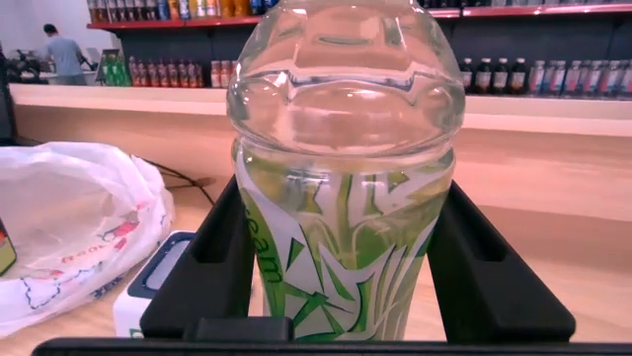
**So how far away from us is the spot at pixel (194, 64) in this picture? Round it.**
About 201 centimeters from the camera.

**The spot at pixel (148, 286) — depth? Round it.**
Its depth is about 28 centimeters.

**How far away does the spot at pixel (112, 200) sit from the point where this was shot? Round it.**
Roughly 50 centimeters.

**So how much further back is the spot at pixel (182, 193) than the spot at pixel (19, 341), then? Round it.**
I'd say 30 centimeters.

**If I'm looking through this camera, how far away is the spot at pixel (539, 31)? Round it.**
The depth is 164 centimeters.

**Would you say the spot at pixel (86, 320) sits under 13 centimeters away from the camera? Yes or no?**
no

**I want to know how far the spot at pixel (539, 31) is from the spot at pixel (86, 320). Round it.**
That's roughly 212 centimeters.

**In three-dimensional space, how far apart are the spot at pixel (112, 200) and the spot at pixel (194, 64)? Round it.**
approx 175 centimeters

